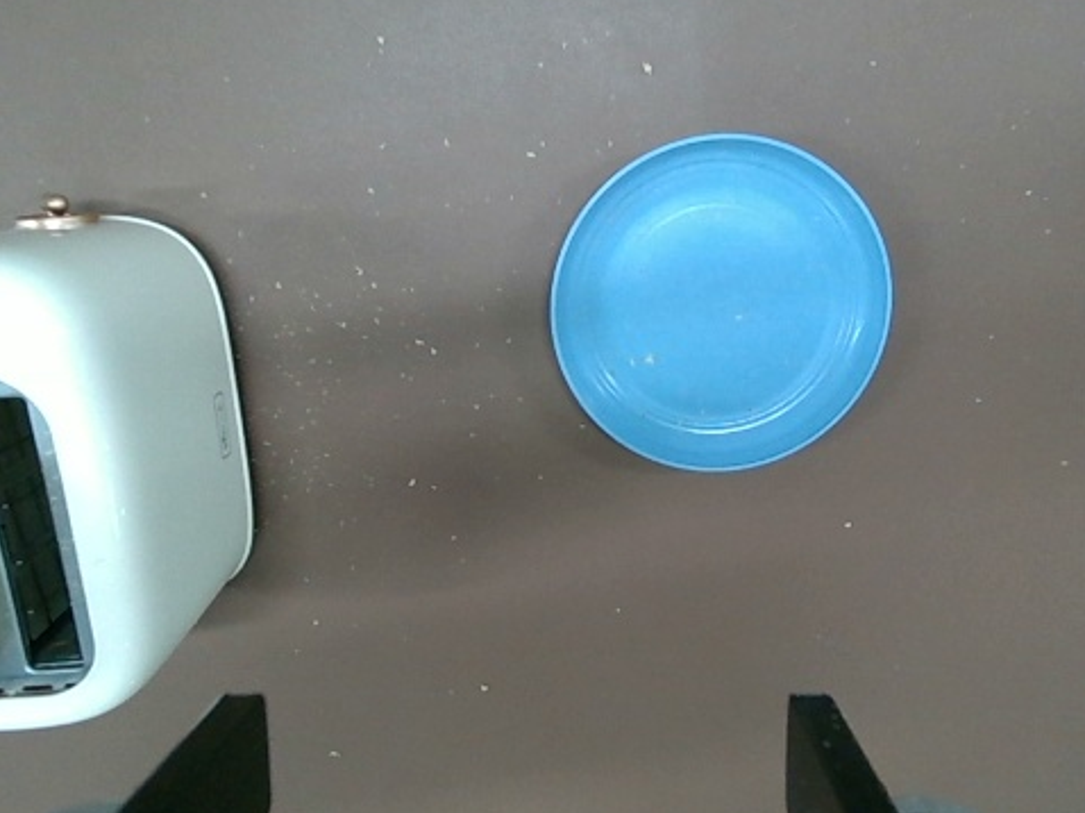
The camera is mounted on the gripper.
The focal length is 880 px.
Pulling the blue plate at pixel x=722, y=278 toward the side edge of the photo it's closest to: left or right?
right

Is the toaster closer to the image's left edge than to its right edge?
yes

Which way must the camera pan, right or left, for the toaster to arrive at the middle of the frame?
left

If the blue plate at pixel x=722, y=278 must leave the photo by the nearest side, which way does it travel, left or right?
right

